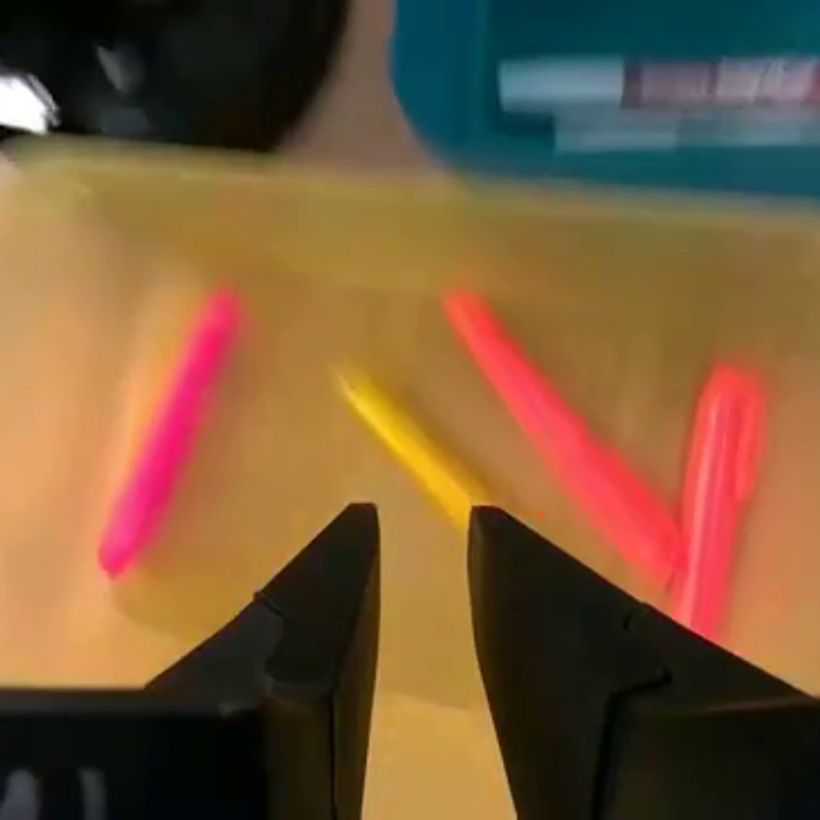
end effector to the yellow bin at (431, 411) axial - 3.7 inches
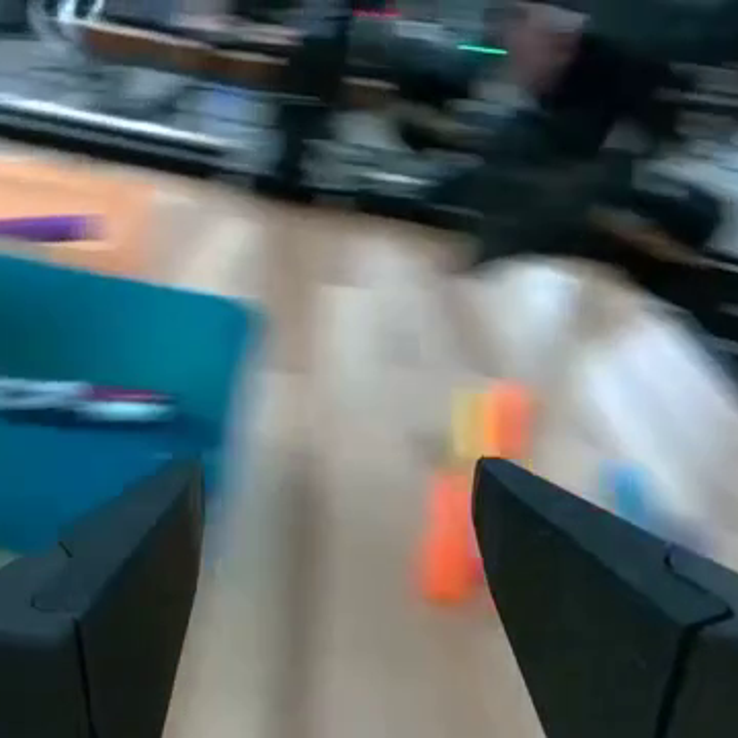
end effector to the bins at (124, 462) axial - 4.2 inches
